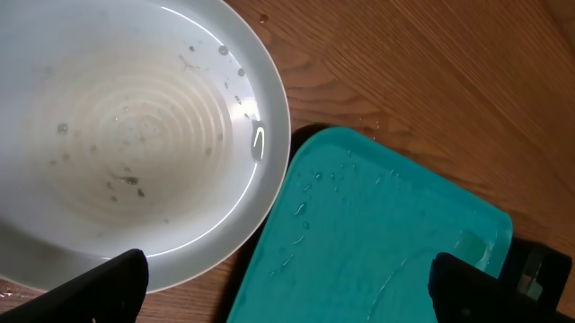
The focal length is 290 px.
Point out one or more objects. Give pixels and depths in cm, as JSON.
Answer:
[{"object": "plate", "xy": [126, 135], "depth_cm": 17.7}]

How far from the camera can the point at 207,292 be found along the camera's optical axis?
0.230 metres

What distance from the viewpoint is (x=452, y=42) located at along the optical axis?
1.051 ft

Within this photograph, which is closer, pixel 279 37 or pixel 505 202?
pixel 279 37

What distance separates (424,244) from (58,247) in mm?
359

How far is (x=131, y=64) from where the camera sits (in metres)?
0.172

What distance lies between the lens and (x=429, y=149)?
33.3 centimetres

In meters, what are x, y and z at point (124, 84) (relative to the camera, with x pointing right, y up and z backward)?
(-0.098, 0.046, -0.172)

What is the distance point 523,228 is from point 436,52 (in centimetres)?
38.4

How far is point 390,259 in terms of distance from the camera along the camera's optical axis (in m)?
0.329

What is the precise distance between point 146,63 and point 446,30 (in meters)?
0.303

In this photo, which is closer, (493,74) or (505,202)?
(493,74)

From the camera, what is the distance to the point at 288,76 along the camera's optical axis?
0.761 ft

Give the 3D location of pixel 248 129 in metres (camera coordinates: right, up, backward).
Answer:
(-0.029, 0.024, -0.212)

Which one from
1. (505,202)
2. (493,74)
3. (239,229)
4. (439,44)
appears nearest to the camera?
(239,229)

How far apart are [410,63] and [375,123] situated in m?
0.074

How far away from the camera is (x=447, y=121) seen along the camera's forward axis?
34.1 cm

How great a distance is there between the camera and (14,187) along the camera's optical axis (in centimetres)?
15.6
